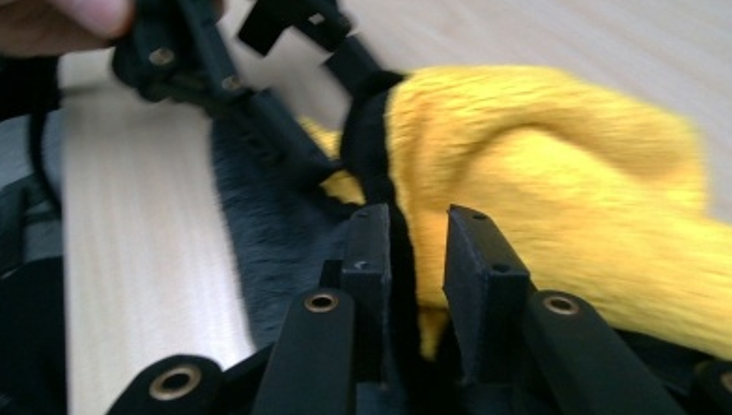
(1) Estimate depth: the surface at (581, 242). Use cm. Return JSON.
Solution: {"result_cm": 8.8}
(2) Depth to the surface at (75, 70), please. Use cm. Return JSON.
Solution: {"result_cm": 28.5}
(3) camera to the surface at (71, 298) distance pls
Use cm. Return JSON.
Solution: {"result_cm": 17.3}
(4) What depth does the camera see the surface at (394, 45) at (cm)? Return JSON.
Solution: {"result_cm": 25.5}
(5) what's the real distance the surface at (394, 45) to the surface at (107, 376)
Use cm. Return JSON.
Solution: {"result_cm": 22.5}
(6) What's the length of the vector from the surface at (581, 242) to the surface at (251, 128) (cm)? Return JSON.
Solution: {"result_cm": 11.3}
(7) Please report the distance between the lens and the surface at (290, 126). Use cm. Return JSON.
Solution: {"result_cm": 14.5}
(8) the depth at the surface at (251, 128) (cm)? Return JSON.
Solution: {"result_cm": 14.7}
